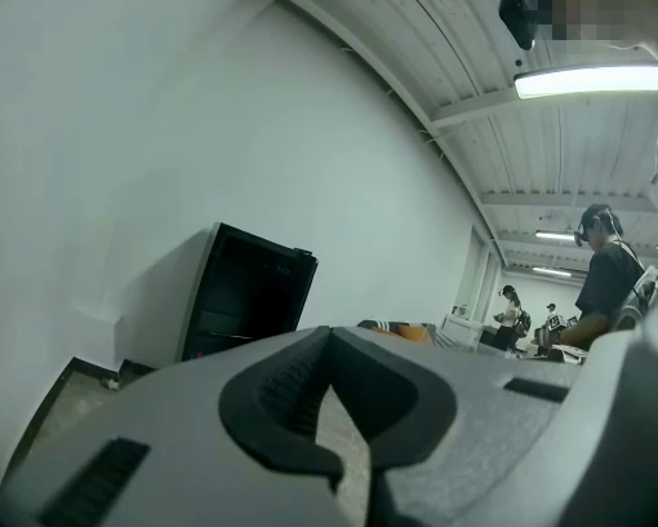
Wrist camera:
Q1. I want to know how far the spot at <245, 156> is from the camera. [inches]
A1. roughly 37.2 inches

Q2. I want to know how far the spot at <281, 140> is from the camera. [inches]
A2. roughly 40.5 inches

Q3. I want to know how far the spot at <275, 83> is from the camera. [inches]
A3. roughly 35.5 inches

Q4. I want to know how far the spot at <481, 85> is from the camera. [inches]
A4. roughly 40.4 inches

